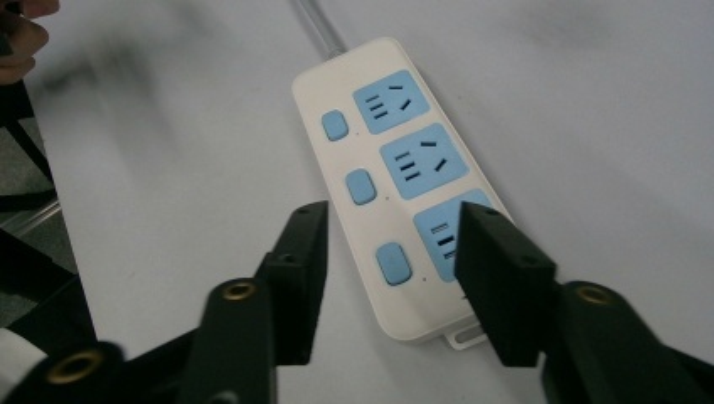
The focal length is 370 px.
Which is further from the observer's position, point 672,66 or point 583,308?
point 672,66

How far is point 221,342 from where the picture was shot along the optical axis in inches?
2.23

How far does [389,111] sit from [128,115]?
22.3 cm

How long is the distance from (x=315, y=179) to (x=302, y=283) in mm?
155

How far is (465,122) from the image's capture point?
218mm

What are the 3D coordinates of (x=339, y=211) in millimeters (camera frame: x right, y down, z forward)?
(-8, 5, 180)

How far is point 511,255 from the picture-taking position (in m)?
0.08

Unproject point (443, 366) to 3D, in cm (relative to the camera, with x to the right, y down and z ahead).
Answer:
(4.0, 7.5, 16.7)

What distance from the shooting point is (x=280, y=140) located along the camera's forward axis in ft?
0.80

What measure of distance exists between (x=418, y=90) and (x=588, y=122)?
0.10 metres

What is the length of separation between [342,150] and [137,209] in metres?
0.15

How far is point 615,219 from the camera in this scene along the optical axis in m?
0.17

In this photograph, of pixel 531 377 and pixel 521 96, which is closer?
pixel 531 377

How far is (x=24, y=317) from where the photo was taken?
0.36m

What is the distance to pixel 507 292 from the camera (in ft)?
0.25

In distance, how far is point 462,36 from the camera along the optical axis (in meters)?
0.25

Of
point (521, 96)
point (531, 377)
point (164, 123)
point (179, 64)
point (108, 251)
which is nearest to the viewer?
point (531, 377)

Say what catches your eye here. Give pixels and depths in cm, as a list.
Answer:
- power strip [403, 172]: 17.9 cm
- rocker switch [391, 261]: 16.2 cm
